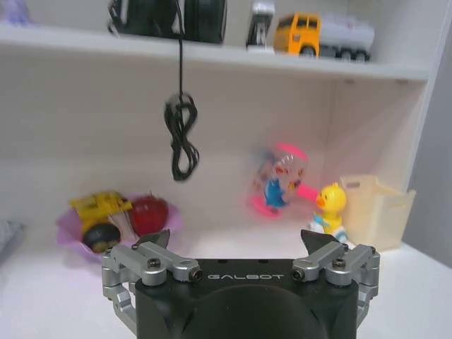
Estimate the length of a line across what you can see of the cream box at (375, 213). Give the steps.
Physical span ≈ 12.0 cm
Opposite edges: (346, 204), (406, 223)
Span in the image = √((406 − 346)² + (223 − 204)²) = 63 px
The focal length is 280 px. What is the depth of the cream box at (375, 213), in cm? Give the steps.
Distance = focal length × physical span / span in the image = 280 × 12.0 / 63 = 53.3 cm
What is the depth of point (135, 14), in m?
0.34
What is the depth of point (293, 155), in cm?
64.2
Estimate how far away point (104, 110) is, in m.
0.55
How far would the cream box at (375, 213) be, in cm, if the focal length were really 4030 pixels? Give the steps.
Distance = focal length × physical span / span in the image = 4030 × 12.0 / 63 = 767.6 cm
